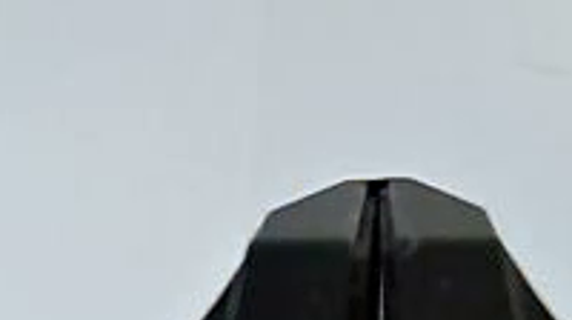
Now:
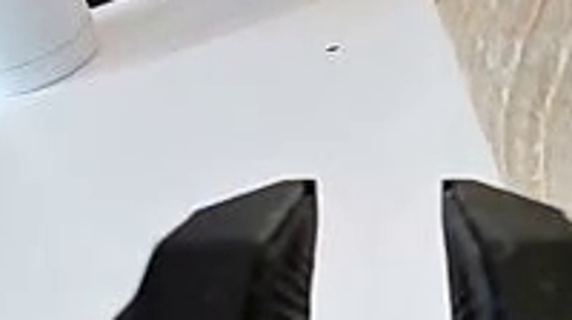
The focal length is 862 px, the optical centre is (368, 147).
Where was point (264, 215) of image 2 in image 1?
on the gripper
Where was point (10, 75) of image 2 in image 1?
out of view
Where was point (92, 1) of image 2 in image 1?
out of view
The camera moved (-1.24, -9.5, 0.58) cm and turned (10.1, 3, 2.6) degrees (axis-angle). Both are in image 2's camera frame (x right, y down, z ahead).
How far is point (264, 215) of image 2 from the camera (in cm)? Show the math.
Same point in image 1: it moves with the camera, so can't triangulate
Estimated depth ≈ 8.6 cm
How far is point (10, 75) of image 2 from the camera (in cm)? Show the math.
Same point in image 1: out of view, so can't triangulate
Estimated depth ≈ 43.7 cm
